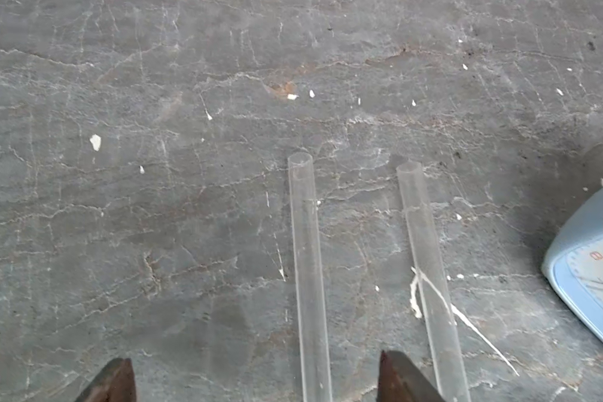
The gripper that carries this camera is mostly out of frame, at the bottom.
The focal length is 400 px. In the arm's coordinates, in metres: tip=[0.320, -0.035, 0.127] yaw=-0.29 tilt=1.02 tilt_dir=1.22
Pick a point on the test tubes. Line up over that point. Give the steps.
Test tubes: pixel (311, 309)
Going straight down, the gripper lands at: (234, 398)
Error right in the picture ≈ 0.040 m
Error up in the picture ≈ 0.038 m
Picture right, in the arm's axes = (cos(yaw), sin(yaw)) = (cos(-0.29), sin(-0.29)) = (0.958, -0.286)
Picture up, in the arm's axes = (-sin(yaw), cos(yaw)) = (0.286, 0.958)
Move = error right * picture right + error up * picture up = 0.040 * (0.958, -0.286) + 0.038 * (0.286, 0.958) = (0.049, 0.025) m
Target = tip + move = (0.320, -0.035) + (0.049, 0.025) = (0.369, -0.010) m
Length of the move = sqrt(0.049^2 + 0.025^2) = 0.055 m
Lined up already (within 0.02 m)? 0.055 >= 0.02, so no
